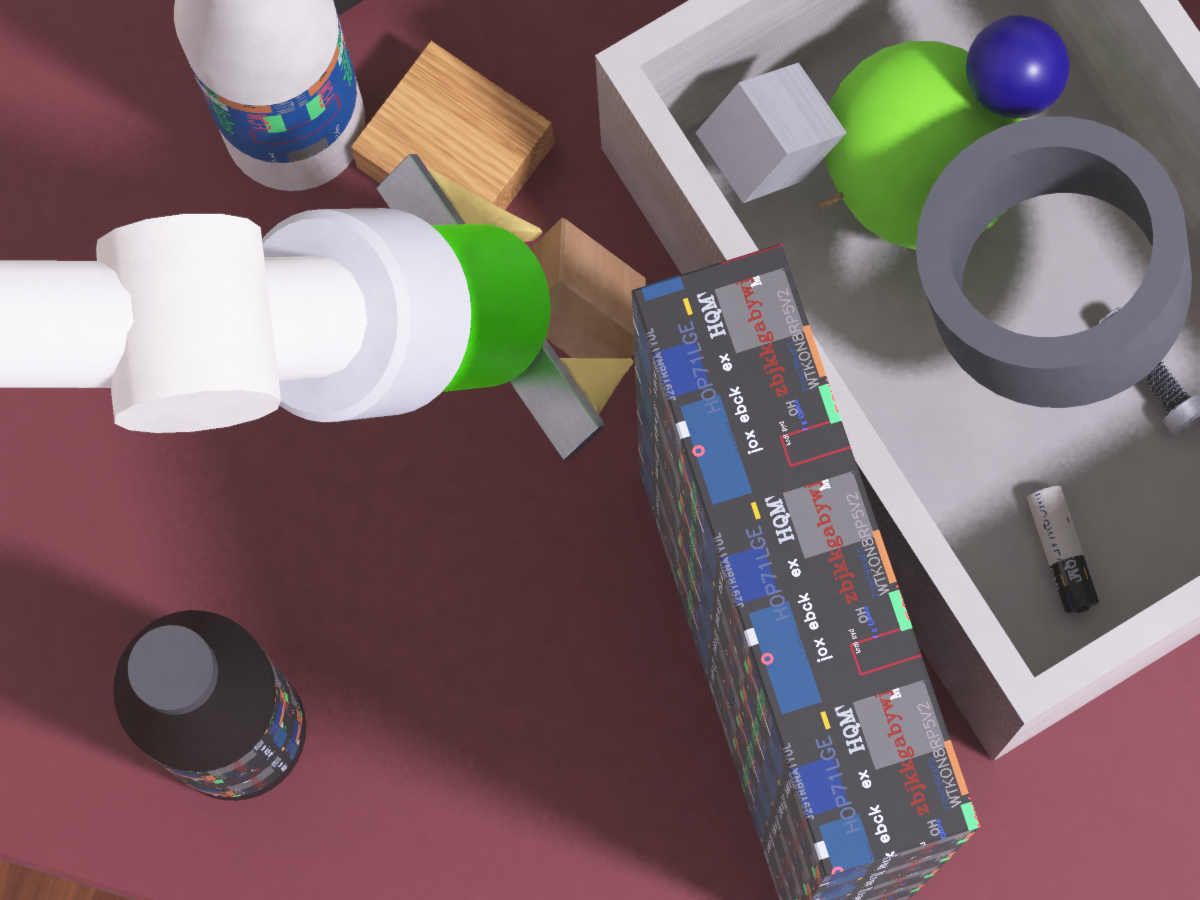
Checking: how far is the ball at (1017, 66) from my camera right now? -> 1.26 metres.
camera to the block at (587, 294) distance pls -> 1.24 metres.
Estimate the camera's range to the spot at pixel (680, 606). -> 1.33 metres.
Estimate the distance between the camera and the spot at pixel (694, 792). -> 1.32 metres.
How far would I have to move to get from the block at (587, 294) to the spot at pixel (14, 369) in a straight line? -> 0.27 metres.
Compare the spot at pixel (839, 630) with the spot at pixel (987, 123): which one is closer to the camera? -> The spot at pixel (839, 630).
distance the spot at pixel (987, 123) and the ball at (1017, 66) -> 0.04 metres.
